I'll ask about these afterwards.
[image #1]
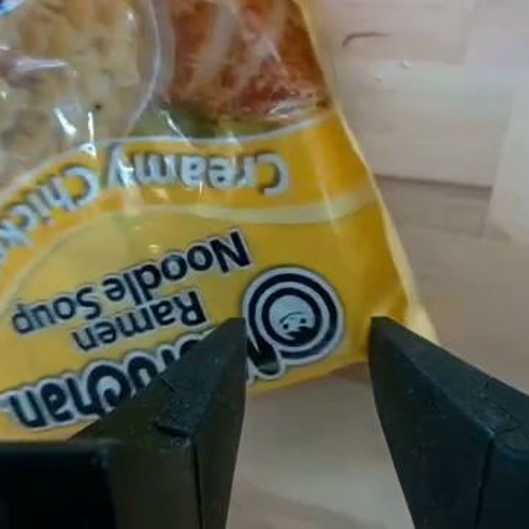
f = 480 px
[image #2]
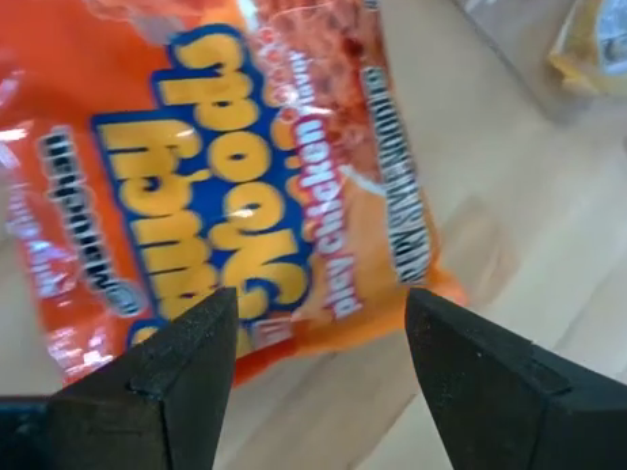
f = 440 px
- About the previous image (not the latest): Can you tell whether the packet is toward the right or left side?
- left
